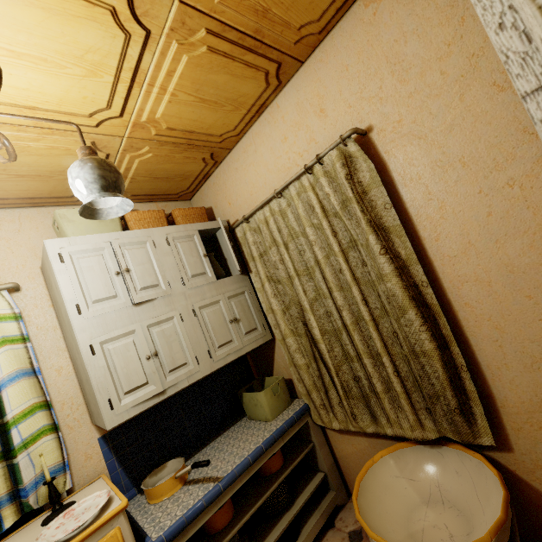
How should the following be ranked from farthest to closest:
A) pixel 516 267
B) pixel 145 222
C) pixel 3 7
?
pixel 145 222 > pixel 516 267 > pixel 3 7

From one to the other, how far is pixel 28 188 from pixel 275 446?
7.78ft

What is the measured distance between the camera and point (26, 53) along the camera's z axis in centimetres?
108

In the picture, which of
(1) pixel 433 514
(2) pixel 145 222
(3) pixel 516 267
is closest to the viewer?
(3) pixel 516 267

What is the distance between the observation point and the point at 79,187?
41.9 inches

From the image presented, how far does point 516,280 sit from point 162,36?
1.89 metres

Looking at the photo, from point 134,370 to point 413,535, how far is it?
168 cm

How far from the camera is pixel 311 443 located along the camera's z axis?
2.15 m

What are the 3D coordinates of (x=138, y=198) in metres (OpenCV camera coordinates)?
(-1.16, -0.64, 2.44)

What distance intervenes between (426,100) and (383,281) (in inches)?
34.8

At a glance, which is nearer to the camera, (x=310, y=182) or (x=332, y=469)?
(x=310, y=182)

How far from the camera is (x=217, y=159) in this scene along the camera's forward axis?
2.33 m

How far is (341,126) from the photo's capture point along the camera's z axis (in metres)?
1.60

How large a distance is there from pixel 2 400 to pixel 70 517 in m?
0.72

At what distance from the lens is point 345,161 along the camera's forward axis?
1496 millimetres

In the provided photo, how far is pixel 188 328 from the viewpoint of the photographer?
1.94 metres

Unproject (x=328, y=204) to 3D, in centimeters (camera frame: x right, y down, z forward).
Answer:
(35, -40, 166)

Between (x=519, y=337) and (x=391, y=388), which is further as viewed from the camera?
(x=391, y=388)

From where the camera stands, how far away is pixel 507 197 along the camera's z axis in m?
1.17

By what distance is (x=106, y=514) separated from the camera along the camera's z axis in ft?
4.13

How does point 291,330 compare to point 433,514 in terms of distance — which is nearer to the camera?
point 433,514

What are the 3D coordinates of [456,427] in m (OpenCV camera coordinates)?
(0.95, 0.81, 1.42)

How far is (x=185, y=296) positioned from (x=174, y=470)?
1.19 m
